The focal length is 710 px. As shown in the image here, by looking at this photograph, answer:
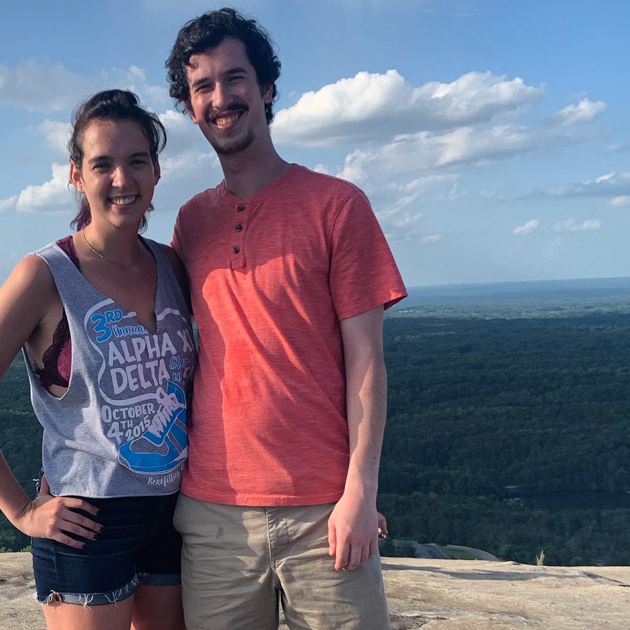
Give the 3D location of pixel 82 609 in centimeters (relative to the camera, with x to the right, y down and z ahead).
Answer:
(-70, 89, 216)

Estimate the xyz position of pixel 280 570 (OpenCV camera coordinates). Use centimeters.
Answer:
(-11, 81, 225)

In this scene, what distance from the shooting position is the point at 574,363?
7100 centimetres

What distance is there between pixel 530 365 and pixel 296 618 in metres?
69.5

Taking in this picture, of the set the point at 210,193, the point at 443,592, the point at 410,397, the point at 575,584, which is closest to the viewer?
the point at 210,193

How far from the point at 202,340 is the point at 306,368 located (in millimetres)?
386

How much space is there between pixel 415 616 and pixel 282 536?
200 centimetres

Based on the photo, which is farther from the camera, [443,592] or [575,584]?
[575,584]

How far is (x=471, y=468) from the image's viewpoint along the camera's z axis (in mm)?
44094

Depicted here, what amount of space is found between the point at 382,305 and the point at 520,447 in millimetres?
47430

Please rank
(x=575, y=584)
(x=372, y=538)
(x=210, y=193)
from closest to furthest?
(x=372, y=538)
(x=210, y=193)
(x=575, y=584)

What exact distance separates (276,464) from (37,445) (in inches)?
1116

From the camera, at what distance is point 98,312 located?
2225 millimetres

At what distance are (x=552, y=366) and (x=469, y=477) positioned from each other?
31729 mm

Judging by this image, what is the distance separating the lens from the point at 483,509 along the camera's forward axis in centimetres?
3753

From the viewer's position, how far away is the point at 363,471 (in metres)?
2.17

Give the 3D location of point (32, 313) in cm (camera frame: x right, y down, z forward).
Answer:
(-85, -1, 214)

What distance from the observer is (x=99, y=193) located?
2.29 m

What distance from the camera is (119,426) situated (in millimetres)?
2203

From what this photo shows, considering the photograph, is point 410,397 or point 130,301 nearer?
point 130,301

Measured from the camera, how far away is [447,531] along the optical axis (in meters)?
33.1

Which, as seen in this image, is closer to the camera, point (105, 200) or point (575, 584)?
point (105, 200)

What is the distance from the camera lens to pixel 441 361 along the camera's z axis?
2785 inches
